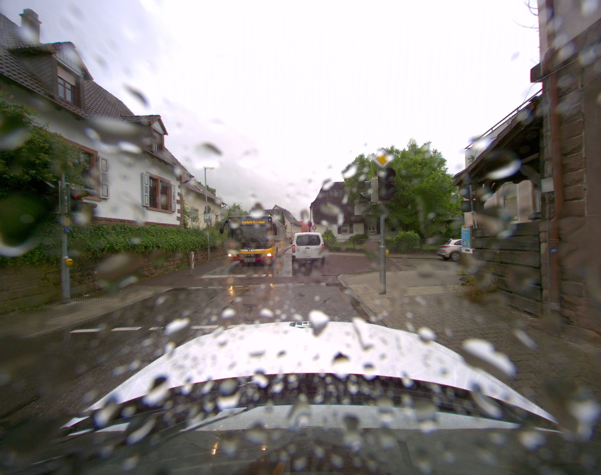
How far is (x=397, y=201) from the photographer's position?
2630 cm

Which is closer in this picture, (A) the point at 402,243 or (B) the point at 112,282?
(B) the point at 112,282

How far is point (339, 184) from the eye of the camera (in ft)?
20.8

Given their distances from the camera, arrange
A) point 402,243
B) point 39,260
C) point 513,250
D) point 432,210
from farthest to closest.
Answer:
point 432,210, point 402,243, point 39,260, point 513,250

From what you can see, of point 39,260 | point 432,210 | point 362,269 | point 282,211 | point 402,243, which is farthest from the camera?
point 282,211

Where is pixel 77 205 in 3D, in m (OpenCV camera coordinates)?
(-5.93, -0.79, 5.87)

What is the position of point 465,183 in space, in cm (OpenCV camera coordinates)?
(379, -124, 530)

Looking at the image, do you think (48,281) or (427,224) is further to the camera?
(427,224)

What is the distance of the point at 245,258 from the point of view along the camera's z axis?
40.1ft

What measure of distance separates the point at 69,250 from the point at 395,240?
63.0 ft

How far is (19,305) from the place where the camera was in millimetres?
5089

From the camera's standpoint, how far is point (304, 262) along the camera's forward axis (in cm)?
1163

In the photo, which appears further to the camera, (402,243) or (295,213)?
(402,243)

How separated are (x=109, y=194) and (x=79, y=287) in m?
5.36

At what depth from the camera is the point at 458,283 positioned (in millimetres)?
5130

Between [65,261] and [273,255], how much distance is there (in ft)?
26.4

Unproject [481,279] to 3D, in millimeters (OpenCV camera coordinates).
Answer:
(3536, 848, 4501)

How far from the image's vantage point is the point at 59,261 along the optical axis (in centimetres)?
601

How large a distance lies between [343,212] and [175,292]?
23598 mm

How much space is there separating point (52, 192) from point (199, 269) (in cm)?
650

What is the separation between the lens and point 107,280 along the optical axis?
24.1ft

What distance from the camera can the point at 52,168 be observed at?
16.5 feet

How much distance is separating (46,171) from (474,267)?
9610mm
